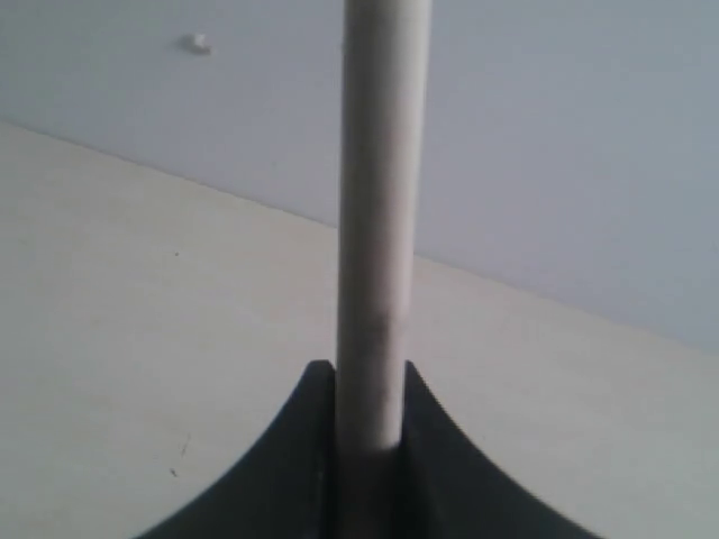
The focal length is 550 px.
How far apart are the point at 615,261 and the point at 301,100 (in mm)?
349

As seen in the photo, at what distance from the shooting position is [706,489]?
427 millimetres

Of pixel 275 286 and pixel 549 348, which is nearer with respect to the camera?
pixel 275 286

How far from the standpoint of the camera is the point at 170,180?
520 millimetres

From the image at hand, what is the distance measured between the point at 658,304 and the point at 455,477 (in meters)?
0.60

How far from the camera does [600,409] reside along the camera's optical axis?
0.46 m

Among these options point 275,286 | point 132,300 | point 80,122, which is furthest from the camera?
point 80,122

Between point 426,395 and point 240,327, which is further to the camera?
point 240,327

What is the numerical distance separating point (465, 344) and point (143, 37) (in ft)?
1.22

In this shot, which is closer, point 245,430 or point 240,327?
point 245,430

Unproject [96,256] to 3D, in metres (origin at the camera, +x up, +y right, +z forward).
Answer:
(-0.006, -0.187, 0.399)

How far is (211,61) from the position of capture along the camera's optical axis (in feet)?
1.55

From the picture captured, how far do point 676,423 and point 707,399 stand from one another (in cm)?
7.7

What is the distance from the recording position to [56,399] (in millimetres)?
296

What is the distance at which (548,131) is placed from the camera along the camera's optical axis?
495mm

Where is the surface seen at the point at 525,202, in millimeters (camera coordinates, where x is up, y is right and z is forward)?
(44, 161, 533)

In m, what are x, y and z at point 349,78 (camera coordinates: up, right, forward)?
(0.022, -0.001, 0.071)

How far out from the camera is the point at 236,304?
0.41m

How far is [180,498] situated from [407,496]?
0.23 metres

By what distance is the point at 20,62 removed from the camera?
0.48m

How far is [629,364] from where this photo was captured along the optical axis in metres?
0.54

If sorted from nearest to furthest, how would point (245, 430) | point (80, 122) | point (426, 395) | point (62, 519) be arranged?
1. point (426, 395)
2. point (62, 519)
3. point (245, 430)
4. point (80, 122)

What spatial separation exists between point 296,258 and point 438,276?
0.15 meters
